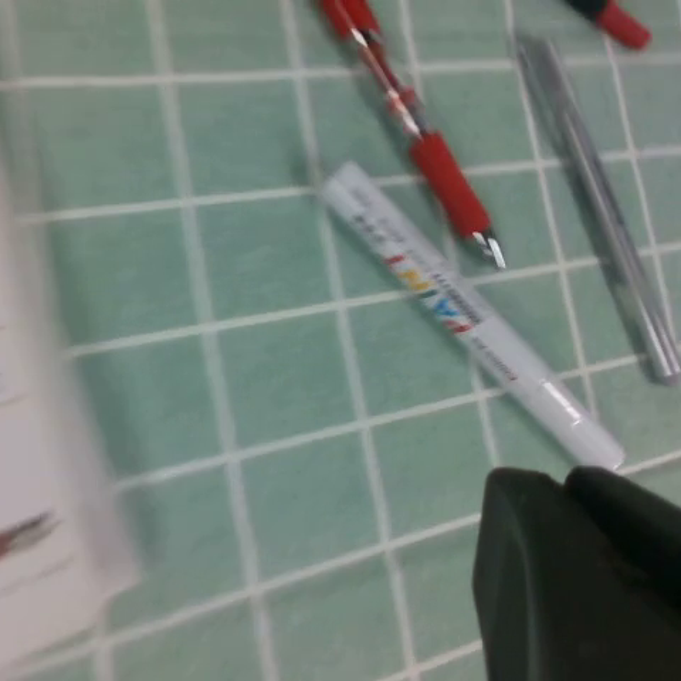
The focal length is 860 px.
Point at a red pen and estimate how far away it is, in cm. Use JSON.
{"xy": [353, 21], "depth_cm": 26.4}
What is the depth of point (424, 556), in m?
0.253
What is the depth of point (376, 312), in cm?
26.0
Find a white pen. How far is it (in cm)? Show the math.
Location: (395, 240)
Endpoints: (333, 175), (613, 468)
Size in the image = sqrt((613 - 333)**2 + (468 - 175)**2) = 405 px
Actual size ~ 12.7 cm
Depth = focal length * actual size / size in the image = 860 * 12.7 / 405 = 27.0 cm
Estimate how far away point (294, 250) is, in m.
0.254
